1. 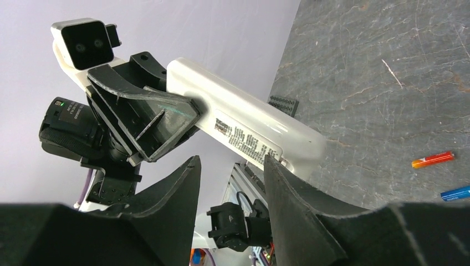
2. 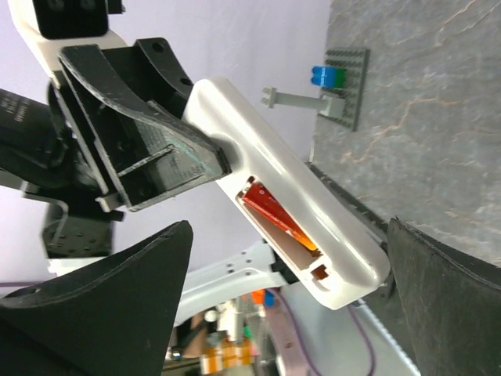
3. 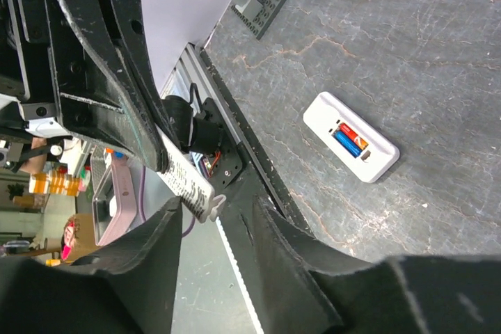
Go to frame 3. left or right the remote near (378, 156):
right
